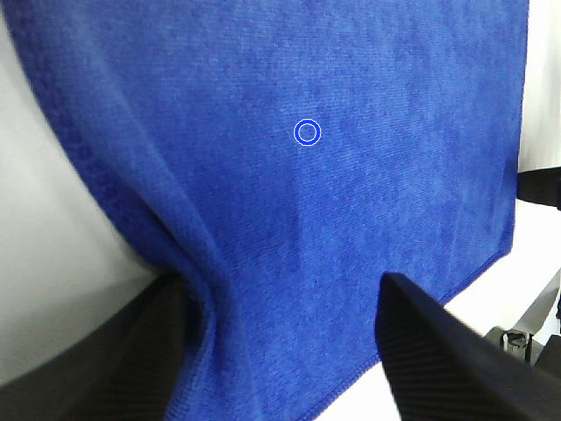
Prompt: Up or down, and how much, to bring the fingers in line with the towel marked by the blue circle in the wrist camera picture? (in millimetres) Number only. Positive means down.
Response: -37

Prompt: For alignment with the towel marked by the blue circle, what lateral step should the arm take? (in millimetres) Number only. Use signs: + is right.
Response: 11

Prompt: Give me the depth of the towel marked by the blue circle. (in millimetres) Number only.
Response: 155

